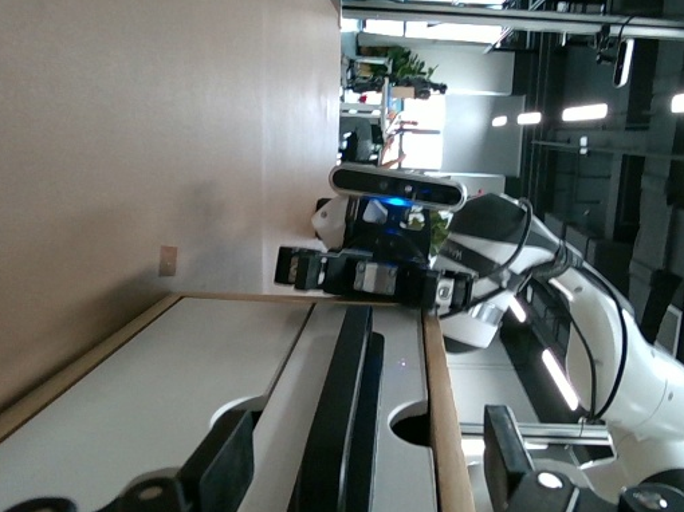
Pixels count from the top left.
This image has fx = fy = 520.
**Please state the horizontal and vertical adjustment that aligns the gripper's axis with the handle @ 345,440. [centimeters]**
0.9cm left; 1.1cm down

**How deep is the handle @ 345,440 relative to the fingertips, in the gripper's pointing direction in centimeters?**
1.3cm

